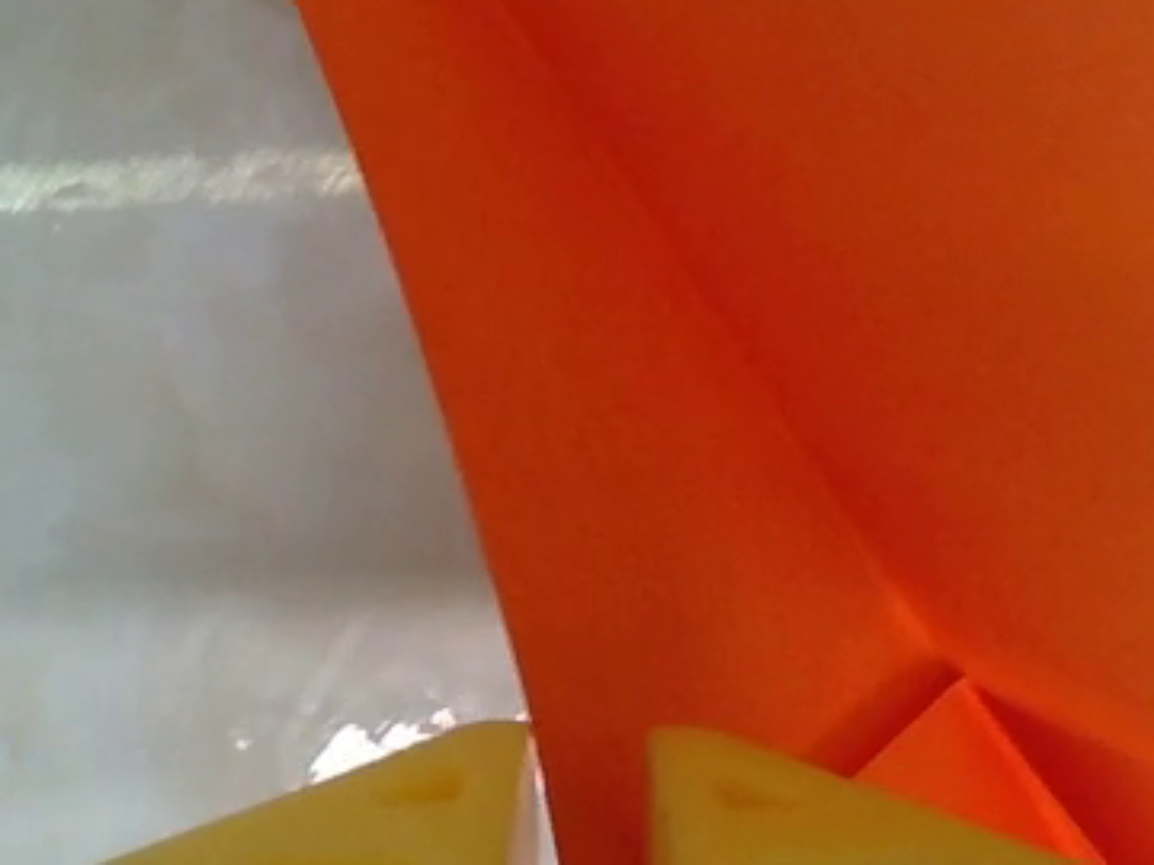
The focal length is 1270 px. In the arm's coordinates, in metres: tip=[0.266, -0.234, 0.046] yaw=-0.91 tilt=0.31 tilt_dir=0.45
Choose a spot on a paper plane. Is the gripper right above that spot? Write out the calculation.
Paper plane: at (863, 187)
Spot straight below the gripper: (572, 607)
Offset right in the picture ≈ 0.025 m
Offset up in the picture ≈ 0.043 m
Picture right, in the arm's axes = (cos(yaw), sin(yaw)) = (cos(-0.91), sin(-0.91)) = (0.614, -0.790)
Picture up, in the arm's axes = (-sin(yaw), cos(yaw)) = (0.790, 0.614)
Move = offset right × picture right + offset up × picture up = 0.025 × (0.614, -0.790) + 0.043 × (0.790, 0.614) = (0.049, 0.007) m
Goal = tip + move = (0.266, -0.234) + (0.049, 0.007) = (0.315, -0.227) m
Distance to move = √(0.049² + 0.007²) = 0.049 m
Lined up (within 0.02 m)? 0.049 ≥ 0.02, so no
